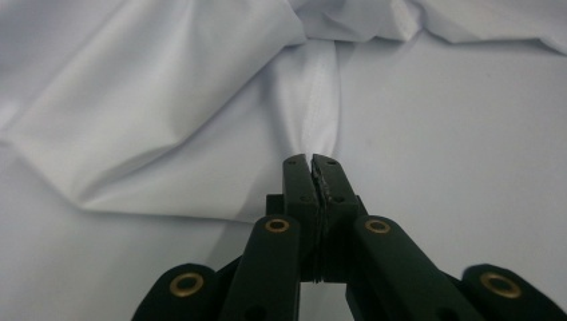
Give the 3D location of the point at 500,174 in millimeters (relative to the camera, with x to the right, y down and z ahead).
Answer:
(96, 6, 127)

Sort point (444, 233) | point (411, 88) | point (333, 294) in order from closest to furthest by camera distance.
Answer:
point (333, 294)
point (444, 233)
point (411, 88)

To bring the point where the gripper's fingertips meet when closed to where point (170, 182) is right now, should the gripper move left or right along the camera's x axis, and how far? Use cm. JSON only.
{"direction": "left", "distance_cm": 5.1}

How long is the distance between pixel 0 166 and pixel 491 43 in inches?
9.58

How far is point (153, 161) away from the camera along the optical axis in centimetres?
11.0

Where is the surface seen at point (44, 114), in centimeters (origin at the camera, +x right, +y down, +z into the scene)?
(-8.3, -1.6, 9.9)

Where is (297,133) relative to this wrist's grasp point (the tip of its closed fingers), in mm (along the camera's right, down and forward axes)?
(-4, -19, 6)

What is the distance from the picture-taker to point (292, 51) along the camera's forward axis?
144mm

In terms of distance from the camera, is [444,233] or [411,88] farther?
[411,88]

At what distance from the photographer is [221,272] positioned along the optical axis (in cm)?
6.4

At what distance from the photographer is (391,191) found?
0.124 m

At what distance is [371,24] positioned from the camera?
14.8 cm

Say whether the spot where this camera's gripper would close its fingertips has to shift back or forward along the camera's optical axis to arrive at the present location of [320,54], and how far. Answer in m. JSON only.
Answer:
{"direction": "forward", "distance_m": 0.028}

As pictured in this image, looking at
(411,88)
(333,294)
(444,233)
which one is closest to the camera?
(333,294)

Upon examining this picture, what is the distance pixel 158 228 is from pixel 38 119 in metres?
0.056

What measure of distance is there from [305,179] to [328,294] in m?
0.039

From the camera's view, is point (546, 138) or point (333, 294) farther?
point (546, 138)

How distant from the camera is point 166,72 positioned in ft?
0.392

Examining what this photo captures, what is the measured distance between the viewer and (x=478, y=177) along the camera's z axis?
126mm

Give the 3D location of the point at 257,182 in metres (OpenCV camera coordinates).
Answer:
(-0.010, 0.008, 0.112)

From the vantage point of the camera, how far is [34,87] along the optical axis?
0.126m

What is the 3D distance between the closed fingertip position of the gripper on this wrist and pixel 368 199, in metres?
0.029

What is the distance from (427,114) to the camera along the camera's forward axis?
13.7 centimetres

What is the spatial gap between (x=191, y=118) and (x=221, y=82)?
2.2 cm

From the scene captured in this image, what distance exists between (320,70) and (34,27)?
0.145 meters

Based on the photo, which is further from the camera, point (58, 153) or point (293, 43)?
point (293, 43)
